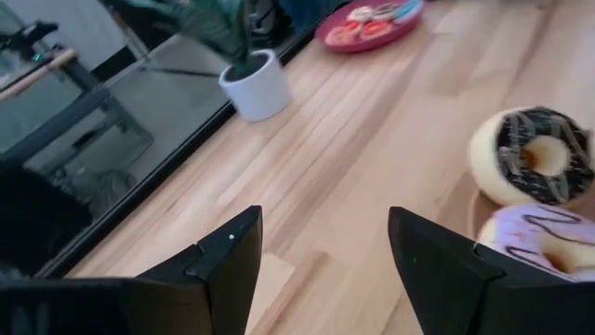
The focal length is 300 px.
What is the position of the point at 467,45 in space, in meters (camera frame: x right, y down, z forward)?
(0.237, -0.178, 0.422)

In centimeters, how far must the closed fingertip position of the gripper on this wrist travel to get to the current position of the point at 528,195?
18.1

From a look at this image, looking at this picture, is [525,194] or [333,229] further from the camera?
[333,229]

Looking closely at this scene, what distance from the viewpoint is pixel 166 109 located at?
3054mm

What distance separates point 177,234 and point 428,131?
328 millimetres

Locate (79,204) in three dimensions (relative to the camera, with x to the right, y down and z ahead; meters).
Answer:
(-1.465, 0.223, 1.982)

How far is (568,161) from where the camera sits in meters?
0.213

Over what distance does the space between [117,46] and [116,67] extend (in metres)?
0.263

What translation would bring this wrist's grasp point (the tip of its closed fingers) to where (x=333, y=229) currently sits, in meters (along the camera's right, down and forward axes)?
(0.023, 0.039, 0.189)

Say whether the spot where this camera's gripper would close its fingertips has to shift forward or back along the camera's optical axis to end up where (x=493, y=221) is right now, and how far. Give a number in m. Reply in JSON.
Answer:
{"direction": "forward", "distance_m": 0.084}

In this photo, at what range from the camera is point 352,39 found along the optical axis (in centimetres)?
52.9

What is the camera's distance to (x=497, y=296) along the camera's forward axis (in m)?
0.055

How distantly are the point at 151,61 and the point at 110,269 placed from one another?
4.686m

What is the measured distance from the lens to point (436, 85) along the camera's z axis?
38.8 cm

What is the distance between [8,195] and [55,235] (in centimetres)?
32.7

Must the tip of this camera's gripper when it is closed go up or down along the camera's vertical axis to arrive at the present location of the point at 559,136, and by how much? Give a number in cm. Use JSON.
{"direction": "up", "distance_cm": 4.4}

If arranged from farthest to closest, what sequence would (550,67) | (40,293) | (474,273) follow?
(550,67) > (474,273) > (40,293)

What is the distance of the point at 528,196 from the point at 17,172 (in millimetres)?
2377

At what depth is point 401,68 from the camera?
1.451 ft

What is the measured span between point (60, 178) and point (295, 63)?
2.718 metres

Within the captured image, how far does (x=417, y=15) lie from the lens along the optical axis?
48.7 cm

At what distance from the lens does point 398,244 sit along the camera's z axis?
97mm

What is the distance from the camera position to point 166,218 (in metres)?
0.409

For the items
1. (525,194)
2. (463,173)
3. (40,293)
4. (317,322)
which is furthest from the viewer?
(463,173)

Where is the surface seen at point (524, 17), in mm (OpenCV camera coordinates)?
(314, -214, 416)

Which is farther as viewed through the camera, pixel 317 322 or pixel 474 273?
pixel 317 322

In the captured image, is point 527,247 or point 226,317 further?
point 527,247
